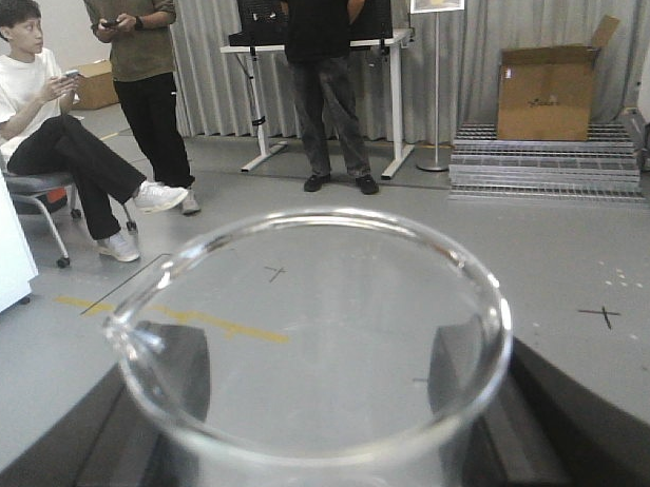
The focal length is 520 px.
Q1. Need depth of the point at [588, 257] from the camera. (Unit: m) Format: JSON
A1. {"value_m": 2.23}

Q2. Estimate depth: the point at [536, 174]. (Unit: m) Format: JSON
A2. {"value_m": 2.85}

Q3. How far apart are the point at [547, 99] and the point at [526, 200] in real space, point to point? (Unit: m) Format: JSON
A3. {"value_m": 0.60}

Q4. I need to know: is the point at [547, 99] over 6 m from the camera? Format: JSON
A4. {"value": false}

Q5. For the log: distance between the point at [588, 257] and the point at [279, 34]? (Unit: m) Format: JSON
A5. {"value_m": 2.14}

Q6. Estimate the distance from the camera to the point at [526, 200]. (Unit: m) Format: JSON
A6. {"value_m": 2.79}

